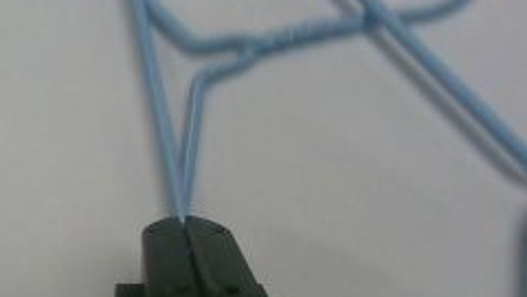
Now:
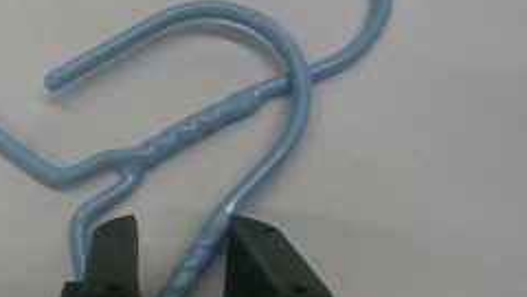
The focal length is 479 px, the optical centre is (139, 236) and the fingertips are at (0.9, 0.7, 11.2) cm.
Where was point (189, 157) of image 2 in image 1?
[295, 51]
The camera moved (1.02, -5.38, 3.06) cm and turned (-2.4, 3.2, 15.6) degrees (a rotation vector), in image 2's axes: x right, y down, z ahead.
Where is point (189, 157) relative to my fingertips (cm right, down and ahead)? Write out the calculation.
Same point in image 1: (295, 51)
Lens distortion: small
Corrected for the turn = (295, 51) rotated by (2.4, -3.2, -15.6) degrees = (211, -2)
Shift in y = -2 - 157 = -159 px
Pixels from centre = -2 - 236 = -238 px
Depth = (focal length * move down - pixels from centre * move ahead) / shift = (479 * (-5.38) - (-238) * 3.06) / (-159) = (-2577.02 - (-728.28)) / (-159) = -1848.74 / (-159) = 11.6 cm
Right of the camera = (x - centre x) * depth / focal length = (189 - 139) * 11.6 / 479 = 1.2 cm
Down from the camera = (y - centre y) * depth / focal length = (157 - 236) * 11.6 / 479 = -1.9 cm
From the fingertips = (right, down, depth) - fingertips = (1.2, -1.9, 11.6) - (0.9, 0.7, 11.2) = (0.3, -2.6, 0.4) cm
Would closing now pinch that exact spot? no
